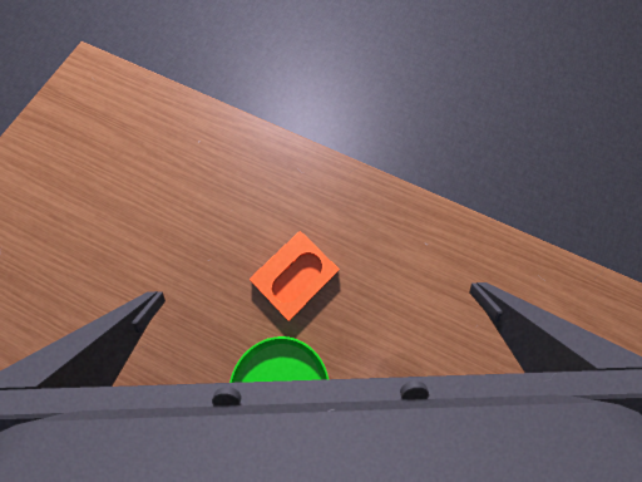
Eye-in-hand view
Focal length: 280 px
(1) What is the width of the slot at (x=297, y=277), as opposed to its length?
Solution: 4 cm
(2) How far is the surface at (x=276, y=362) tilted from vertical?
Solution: 90 degrees
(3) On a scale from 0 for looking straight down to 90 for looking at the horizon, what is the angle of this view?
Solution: 13 degrees
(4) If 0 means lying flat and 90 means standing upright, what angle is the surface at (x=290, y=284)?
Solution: 0 degrees
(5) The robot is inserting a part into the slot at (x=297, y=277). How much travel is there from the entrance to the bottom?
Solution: 1 cm
